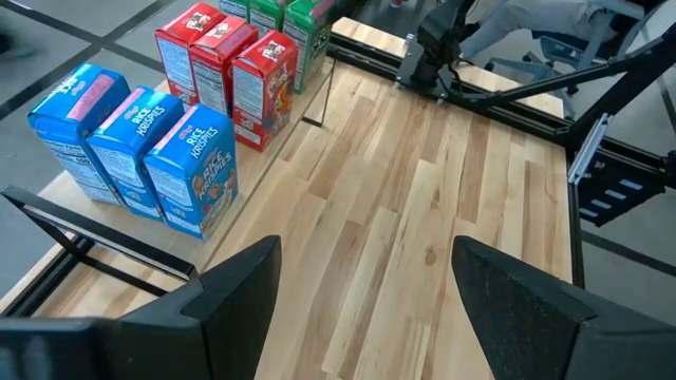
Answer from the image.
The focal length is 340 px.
the depth at pixel <161, 21>? I need it in millimeters.

2064 millimeters

What's the camera's distance to pixel <198, 110>? I need it in millimeters.

296 millimeters

camera to pixel <37, 347> distance pls
I need it in millimeters.

35 millimeters

